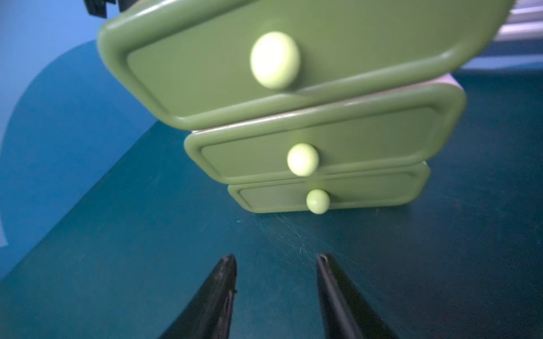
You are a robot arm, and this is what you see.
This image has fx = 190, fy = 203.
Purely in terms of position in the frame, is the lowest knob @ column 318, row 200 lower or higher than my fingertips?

The lowest knob @ column 318, row 200 is higher in the frame.

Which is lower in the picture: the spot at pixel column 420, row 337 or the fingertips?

The spot at pixel column 420, row 337 is lower in the picture.

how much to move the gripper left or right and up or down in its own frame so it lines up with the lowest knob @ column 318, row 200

It's 5 cm right and 2 cm down in the gripper's frame.

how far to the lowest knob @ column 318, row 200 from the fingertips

It measures 10 cm.

